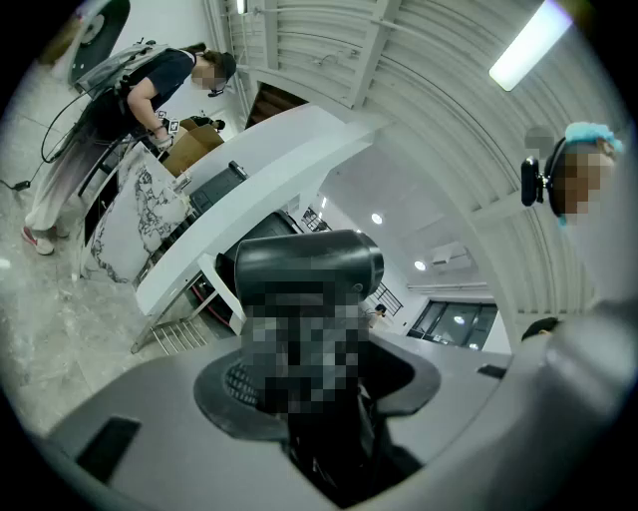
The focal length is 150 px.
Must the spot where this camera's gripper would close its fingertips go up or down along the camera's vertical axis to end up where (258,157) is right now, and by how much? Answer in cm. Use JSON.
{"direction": "up", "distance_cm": 113.6}

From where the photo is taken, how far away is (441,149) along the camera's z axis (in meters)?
1.120

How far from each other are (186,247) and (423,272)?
7.530 m

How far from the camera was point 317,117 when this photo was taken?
63.34 inches

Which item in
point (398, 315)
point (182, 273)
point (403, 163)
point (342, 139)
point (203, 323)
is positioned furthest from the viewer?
point (398, 315)

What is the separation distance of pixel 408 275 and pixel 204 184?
7942 millimetres

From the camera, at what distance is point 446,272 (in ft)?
15.806

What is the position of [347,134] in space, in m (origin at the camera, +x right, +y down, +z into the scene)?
(0.255, -1.112, 1.158)

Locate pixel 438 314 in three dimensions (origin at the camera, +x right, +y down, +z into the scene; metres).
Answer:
(4.843, 2.462, 4.986)

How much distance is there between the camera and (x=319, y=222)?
6637 millimetres

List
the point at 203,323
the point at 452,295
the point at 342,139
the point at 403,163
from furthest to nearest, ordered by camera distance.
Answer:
the point at 452,295 > the point at 403,163 > the point at 342,139 > the point at 203,323

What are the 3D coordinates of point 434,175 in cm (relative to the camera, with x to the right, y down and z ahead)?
(120.8, -84.3, 125.4)

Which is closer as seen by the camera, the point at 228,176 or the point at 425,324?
the point at 228,176

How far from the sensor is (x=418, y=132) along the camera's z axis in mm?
1182

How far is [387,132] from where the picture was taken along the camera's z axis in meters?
1.286

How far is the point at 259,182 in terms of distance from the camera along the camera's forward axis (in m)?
0.954

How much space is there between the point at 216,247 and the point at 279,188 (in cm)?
60.3

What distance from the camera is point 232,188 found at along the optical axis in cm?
126.2

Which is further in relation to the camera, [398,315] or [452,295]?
[398,315]

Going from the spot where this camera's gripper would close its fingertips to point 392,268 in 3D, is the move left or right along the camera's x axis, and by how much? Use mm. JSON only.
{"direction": "right", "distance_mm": 3467}

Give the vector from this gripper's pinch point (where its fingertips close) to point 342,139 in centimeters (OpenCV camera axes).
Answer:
(19.3, -107.9, 102.5)

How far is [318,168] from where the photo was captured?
1143 mm

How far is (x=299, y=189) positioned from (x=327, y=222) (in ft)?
17.995

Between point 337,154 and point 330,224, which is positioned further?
point 330,224

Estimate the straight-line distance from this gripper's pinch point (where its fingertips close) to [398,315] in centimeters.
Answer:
768.1

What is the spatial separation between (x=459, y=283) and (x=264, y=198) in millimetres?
6190

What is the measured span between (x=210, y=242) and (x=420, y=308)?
25.666 feet
